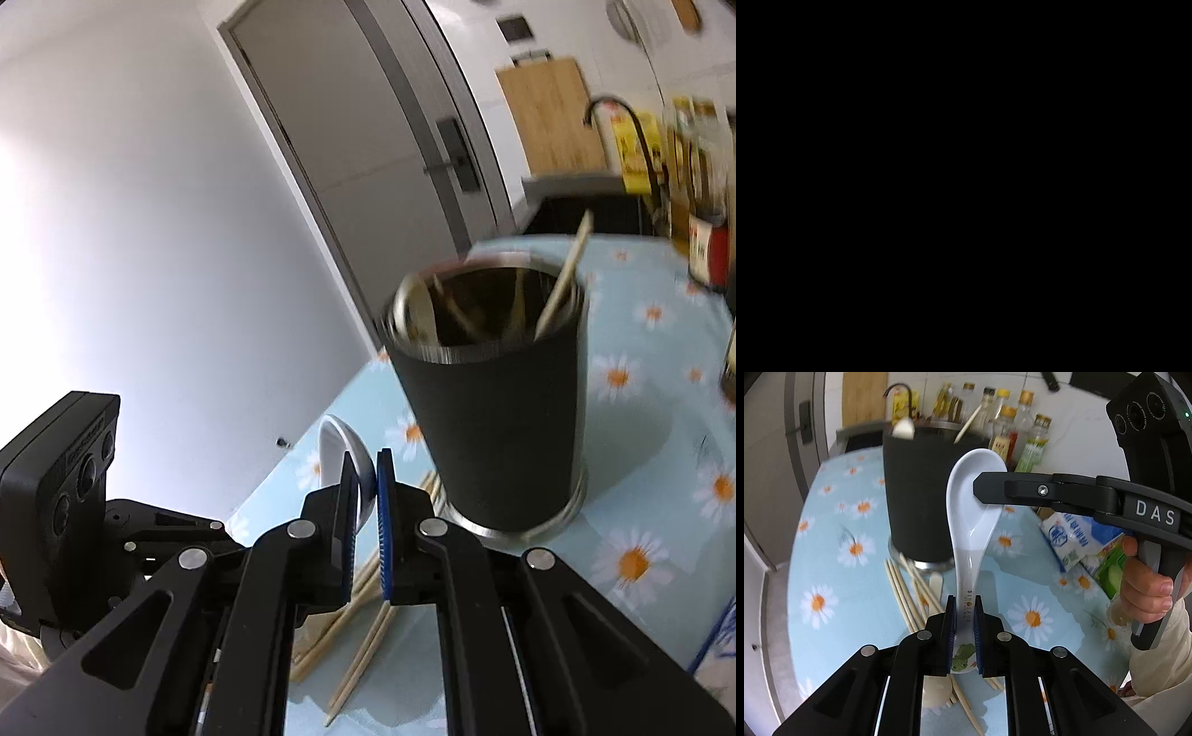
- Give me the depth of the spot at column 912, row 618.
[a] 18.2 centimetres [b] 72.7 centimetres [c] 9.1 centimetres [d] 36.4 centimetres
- a
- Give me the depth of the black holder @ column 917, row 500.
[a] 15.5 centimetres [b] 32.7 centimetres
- a
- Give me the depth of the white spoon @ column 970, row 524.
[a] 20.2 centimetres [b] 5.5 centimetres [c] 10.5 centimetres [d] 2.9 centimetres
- c
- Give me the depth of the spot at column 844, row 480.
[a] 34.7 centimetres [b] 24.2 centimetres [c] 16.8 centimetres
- a
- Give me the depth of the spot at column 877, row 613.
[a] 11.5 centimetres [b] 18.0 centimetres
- b
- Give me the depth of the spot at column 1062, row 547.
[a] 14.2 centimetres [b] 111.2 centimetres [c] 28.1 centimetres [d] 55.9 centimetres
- c
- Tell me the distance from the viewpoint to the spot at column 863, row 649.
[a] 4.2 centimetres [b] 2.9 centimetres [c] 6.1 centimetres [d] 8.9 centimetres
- c
